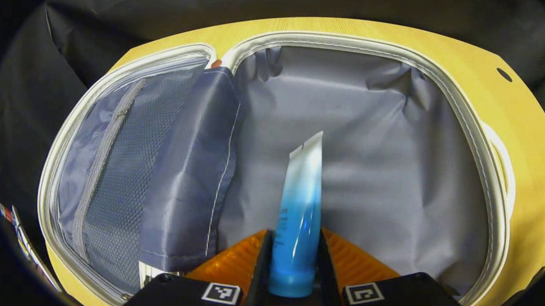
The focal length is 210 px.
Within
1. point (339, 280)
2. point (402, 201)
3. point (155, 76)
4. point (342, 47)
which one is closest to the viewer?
point (339, 280)

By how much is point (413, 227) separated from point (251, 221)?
130 mm

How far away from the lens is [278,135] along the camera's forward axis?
179 millimetres

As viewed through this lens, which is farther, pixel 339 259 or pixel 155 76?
pixel 155 76

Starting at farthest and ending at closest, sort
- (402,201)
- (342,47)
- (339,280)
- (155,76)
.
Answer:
(155,76) → (342,47) → (402,201) → (339,280)

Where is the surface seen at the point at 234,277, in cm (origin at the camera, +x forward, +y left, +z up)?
(8.2, 2.1, -6.9)

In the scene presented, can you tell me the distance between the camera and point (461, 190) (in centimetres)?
9.9

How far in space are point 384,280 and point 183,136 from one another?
0.460 ft

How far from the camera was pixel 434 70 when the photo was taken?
12.7 centimetres

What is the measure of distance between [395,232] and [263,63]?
0.21 meters

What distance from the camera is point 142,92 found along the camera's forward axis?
0.19 meters

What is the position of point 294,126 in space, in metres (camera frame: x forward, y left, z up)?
(0.181, -0.019, 0.027)

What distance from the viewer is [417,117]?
156mm

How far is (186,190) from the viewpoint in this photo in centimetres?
10.8

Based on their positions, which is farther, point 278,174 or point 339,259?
point 278,174

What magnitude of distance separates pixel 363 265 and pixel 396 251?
0.06 m

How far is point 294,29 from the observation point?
30.3 centimetres

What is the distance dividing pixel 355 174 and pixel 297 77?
128 millimetres

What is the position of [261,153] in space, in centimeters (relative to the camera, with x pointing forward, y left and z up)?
(17.2, 0.9, 0.0)

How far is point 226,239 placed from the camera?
0.14m

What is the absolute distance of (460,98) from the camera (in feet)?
0.34

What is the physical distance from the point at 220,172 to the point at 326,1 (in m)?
0.40
